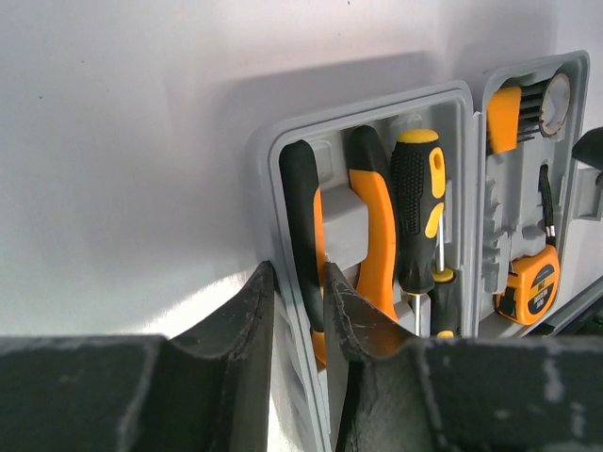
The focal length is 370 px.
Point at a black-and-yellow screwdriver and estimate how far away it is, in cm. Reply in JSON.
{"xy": [417, 157], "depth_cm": 15.3}
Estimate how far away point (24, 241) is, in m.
0.108
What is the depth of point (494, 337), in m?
0.267
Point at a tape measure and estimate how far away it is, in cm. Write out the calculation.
Location: (532, 282)
Edge pixels: (513, 320), (552, 245)
Apparent span = √((552 - 513)² + (320 - 245)²) = 85 px
Actual span ≈ 6.3 cm
Distance from the camera = focal length × actual span / apparent span = 370 × 6.3 / 85 = 27.4 cm
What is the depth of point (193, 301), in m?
0.144
